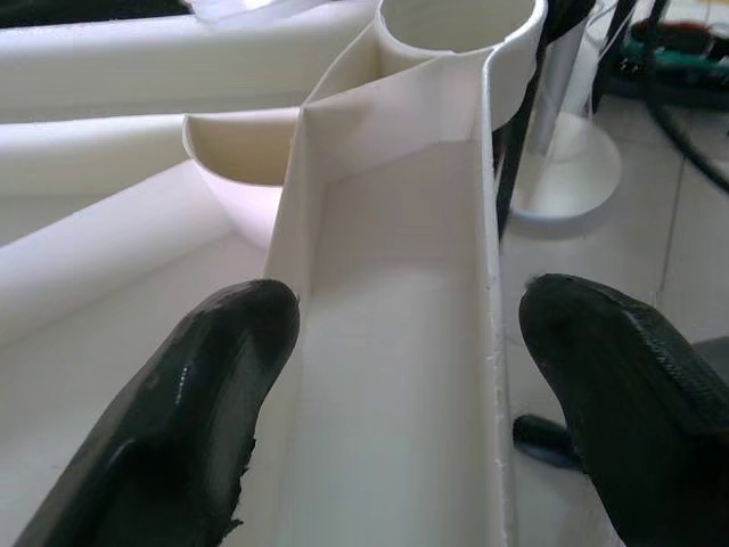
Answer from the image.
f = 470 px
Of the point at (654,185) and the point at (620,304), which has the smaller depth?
The point at (620,304)
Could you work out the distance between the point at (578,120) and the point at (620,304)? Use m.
1.075 meters
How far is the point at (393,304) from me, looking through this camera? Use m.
0.177 meters
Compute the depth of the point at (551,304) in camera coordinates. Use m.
0.091 meters
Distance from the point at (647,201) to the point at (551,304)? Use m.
0.953 meters
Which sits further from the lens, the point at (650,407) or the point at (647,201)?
The point at (647,201)
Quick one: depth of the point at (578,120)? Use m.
1.006 meters
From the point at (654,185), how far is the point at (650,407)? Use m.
1.001 meters
